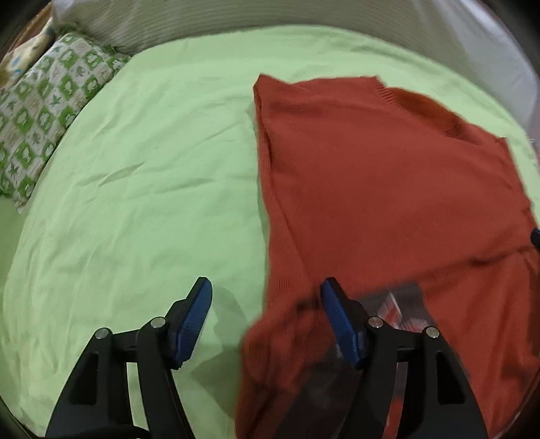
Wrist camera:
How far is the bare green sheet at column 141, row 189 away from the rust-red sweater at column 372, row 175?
Roughly 19.6 centimetres.
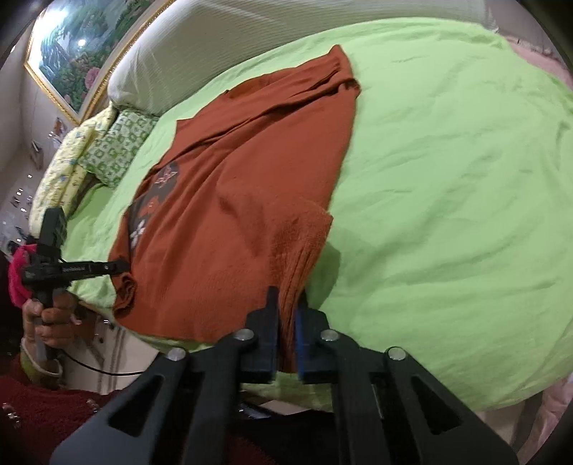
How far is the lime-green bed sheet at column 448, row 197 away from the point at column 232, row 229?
Roughly 17.3 centimetres.
